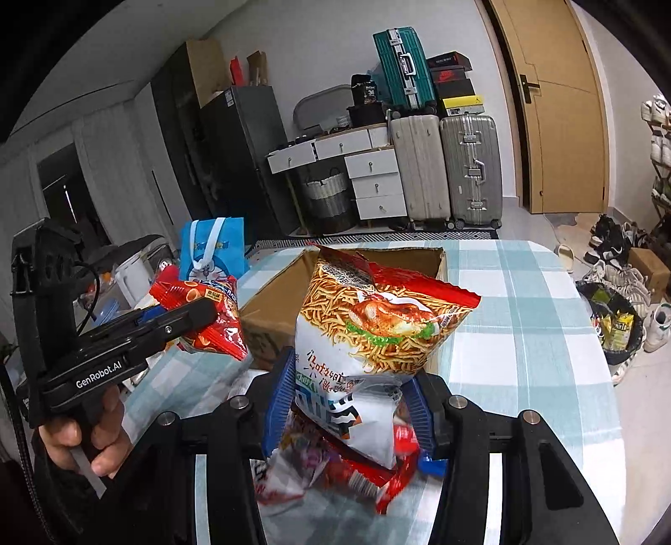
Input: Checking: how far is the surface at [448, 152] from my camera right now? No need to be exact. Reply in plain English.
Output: The distance from the camera to the surface at [448, 152] is 1.5 meters.
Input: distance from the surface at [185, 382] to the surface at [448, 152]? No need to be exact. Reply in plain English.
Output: A straight line from the surface at [185, 382] to the surface at [448, 152] would be 1.9 meters long.
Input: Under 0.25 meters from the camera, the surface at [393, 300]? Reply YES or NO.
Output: YES
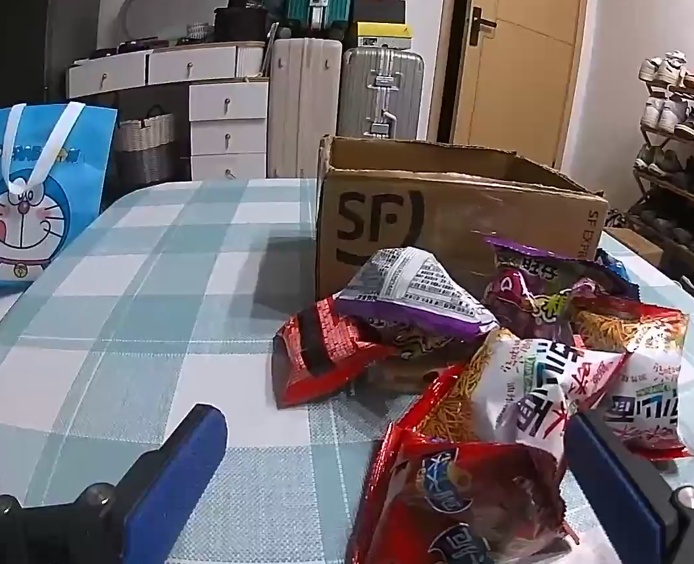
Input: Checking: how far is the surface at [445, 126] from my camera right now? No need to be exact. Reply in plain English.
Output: The distance from the camera to the surface at [445, 126] is 2.8 meters.
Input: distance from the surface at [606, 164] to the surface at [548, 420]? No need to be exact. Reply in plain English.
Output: A straight line from the surface at [606, 164] to the surface at [548, 420] would be 3.1 meters long.
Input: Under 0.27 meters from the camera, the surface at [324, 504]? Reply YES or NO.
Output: YES
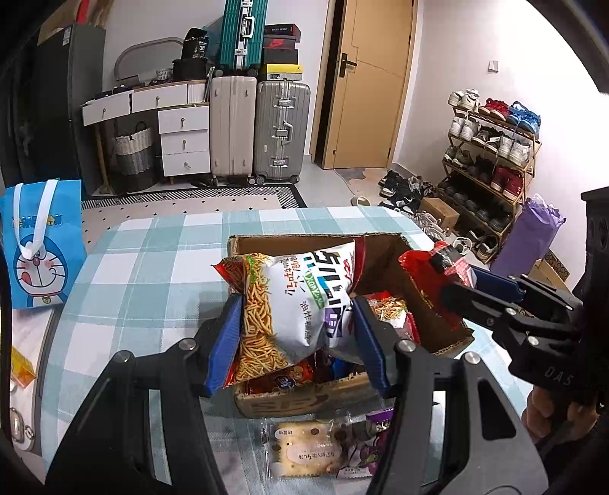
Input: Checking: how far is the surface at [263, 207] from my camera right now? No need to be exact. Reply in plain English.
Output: The distance from the camera to the surface at [263, 207] is 1.6 meters.
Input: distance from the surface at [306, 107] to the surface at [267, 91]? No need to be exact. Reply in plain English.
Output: A straight line from the surface at [306, 107] to the surface at [267, 91] would be 0.3 meters long.
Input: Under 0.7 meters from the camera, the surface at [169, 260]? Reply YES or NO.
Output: YES
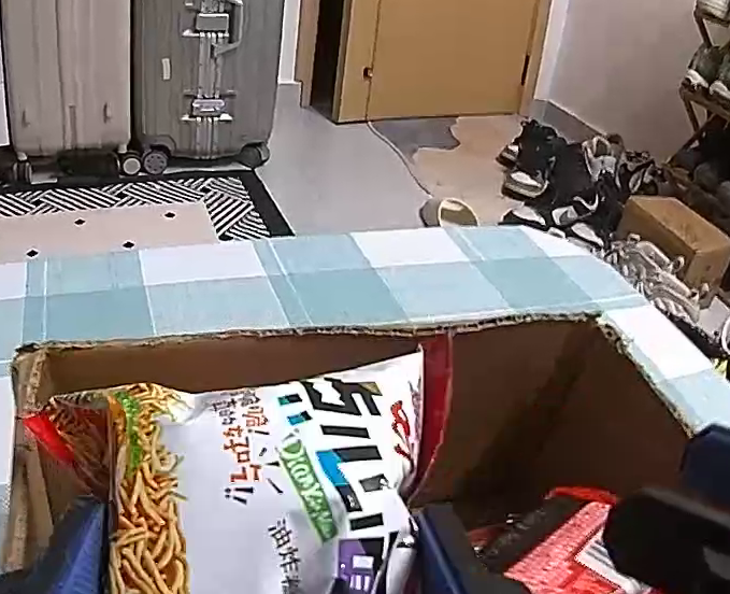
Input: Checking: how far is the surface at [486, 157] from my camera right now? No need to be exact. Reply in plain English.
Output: The distance from the camera to the surface at [486, 157] is 2.5 meters.
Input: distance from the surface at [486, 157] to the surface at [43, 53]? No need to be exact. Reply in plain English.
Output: A straight line from the surface at [486, 157] to the surface at [43, 53] would be 1.6 meters long.
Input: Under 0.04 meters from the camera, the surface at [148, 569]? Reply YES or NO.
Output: NO
